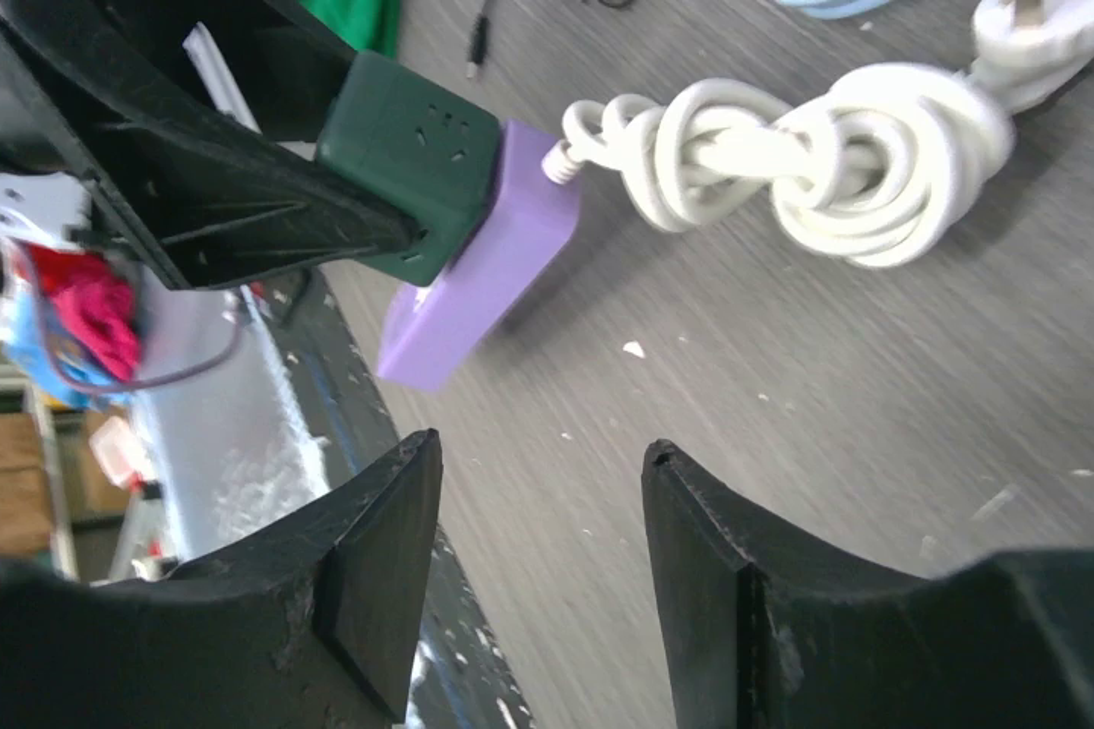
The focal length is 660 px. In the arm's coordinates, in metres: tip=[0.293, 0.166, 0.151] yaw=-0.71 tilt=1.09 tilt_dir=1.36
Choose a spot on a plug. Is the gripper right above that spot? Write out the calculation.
Plug: pixel (1041, 37)
Going straight down, the gripper lands at: (794, 422)
Error right in the picture ≈ 0.084 m
Error up in the picture ≈ 0.103 m
Picture right, in the arm's axes = (cos(yaw), sin(yaw)) = (cos(-0.71), sin(-0.71)) = (0.758, -0.652)
Picture up, in the arm's axes = (-sin(yaw), cos(yaw)) = (0.652, 0.758)
Move = error right * picture right + error up * picture up = 0.084 * (0.758, -0.652) + 0.103 * (0.652, 0.758) = (0.131, 0.023) m
New position = tip + move = (0.293, 0.166) + (0.131, 0.023) = (0.424, 0.189) m
Distance to move = sqrt(0.131^2 + 0.023^2) = 0.133 m
Lined up (within 0.02 m)? 0.133 >= 0.02, so no
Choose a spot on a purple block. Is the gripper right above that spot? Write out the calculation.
Purple block: pixel (441, 315)
Going straight down, the gripper lands at: (794, 422)
Error right in the picture ≈ -0.124 m
Error up in the picture ≈ 0.045 m
Picture right, in the arm's axes = (cos(yaw), sin(yaw)) = (cos(-0.71), sin(-0.71)) = (0.758, -0.652)
Picture up, in the arm's axes = (-sin(yaw), cos(yaw)) = (0.652, 0.758)
Move = error right * picture right + error up * picture up = -0.124 * (0.758, -0.652) + 0.045 * (0.652, 0.758) = (-0.065, 0.115) m
New position = tip + move = (0.293, 0.166) + (-0.065, 0.115) = (0.228, 0.281) m
Distance to move = sqrt((-0.065)^2 + 0.115^2) = 0.132 m
Lined up (within 0.02 m)? 0.132 >= 0.02, so no
